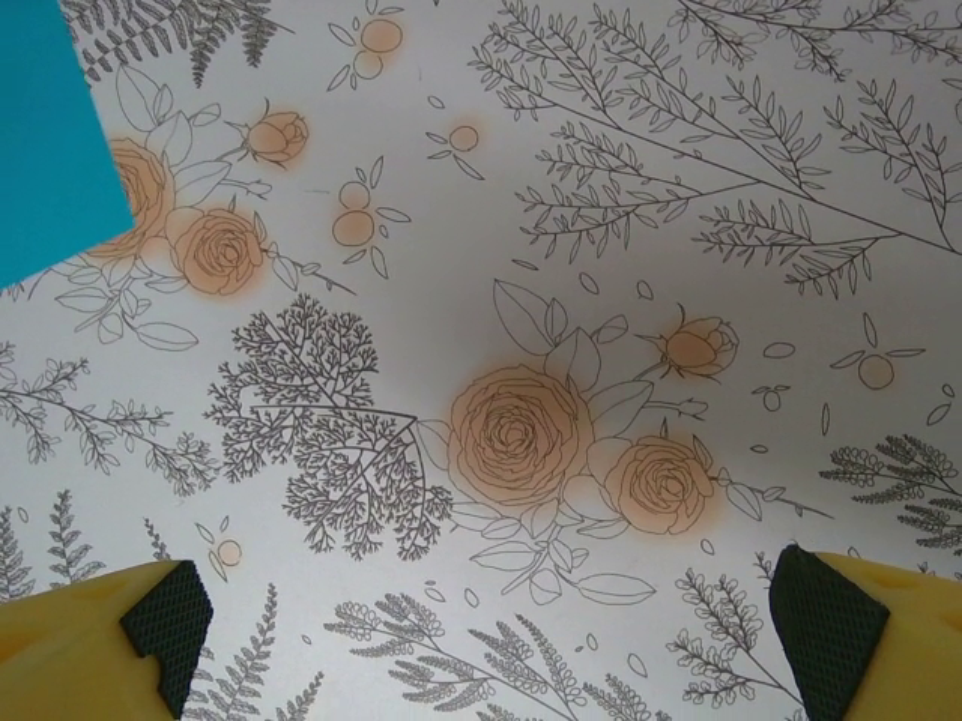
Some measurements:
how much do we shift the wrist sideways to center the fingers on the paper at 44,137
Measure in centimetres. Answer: Maybe 14.4 cm to the left.
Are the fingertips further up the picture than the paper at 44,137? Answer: No.
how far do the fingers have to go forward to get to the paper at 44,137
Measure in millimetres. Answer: Still 134 mm.
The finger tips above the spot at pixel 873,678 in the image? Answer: Yes.
